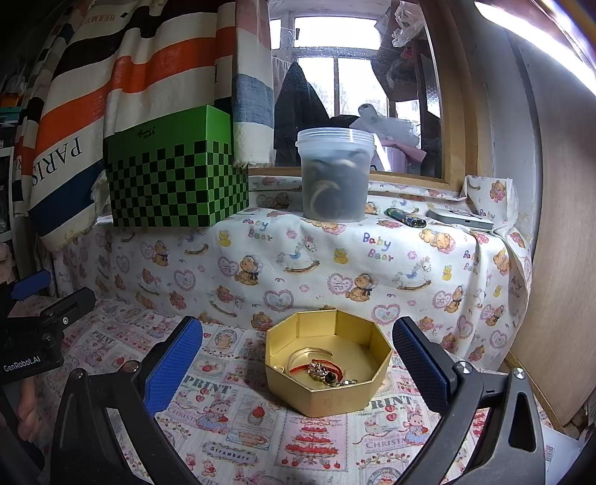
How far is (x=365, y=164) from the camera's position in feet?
0.770

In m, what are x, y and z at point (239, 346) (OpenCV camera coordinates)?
(-0.070, 0.113, 0.249)

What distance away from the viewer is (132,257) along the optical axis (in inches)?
11.04

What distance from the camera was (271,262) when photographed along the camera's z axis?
0.254 m

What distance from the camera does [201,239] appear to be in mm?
256

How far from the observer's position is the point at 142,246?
0.887ft

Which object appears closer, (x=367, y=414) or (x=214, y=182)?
(x=367, y=414)

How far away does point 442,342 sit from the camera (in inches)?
10.01

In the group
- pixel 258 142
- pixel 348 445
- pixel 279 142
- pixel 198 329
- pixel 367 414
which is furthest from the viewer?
pixel 279 142

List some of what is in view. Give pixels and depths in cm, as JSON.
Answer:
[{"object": "lidded plastic tub", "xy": [335, 175], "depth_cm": 23.3}, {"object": "gold octagonal box", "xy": [376, 377], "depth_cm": 16.1}, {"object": "lighter", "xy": [404, 218], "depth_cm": 25.2}, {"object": "green checkered box", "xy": [175, 187], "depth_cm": 21.7}]

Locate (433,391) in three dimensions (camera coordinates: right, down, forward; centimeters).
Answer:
(4.8, 5.0, 6.0)

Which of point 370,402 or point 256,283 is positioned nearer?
point 370,402

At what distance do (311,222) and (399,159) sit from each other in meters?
0.280

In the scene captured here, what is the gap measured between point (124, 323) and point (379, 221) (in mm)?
378

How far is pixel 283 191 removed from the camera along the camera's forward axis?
0.336m

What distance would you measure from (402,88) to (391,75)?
11.1 centimetres

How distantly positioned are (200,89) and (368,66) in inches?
54.56

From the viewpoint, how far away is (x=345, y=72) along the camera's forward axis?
115.6 centimetres
